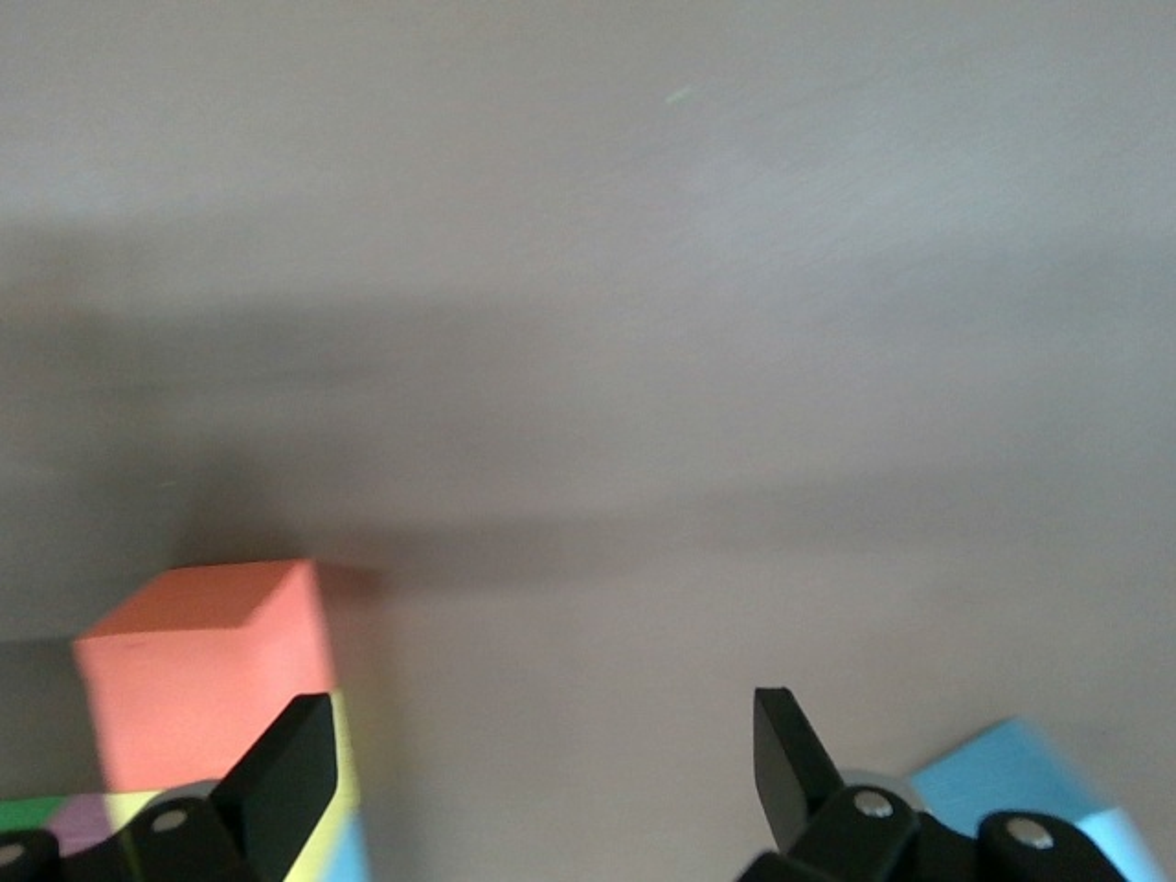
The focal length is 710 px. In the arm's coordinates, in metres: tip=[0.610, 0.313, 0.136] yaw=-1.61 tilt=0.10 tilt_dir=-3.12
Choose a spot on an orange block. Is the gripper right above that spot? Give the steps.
Orange block: pixel (193, 666)
Where the gripper would land: (561, 515)
Offset right in the image ≈ -0.127 m
Offset up in the image ≈ -0.033 m
Image right, in the arm's axes = (cos(yaw), sin(yaw)) = (cos(-1.61), sin(-1.61)) = (-0.039, -0.999)
Image up, in the arm's axes = (-sin(yaw), cos(yaw)) = (0.999, -0.039)
Move = offset right · image right + offset up · image up = -0.127 · (-0.039, -0.999) + (-0.033) · (0.999, -0.039) = (-0.028, 0.128) m
New position = tip + move = (0.610, 0.313) + (-0.028, 0.128) = (0.582, 0.441) m
Length of the move = √((-0.028)² + 0.128²) = 0.131 m
Lined up (within 0.02 m)? 0.131 ≥ 0.02, so no
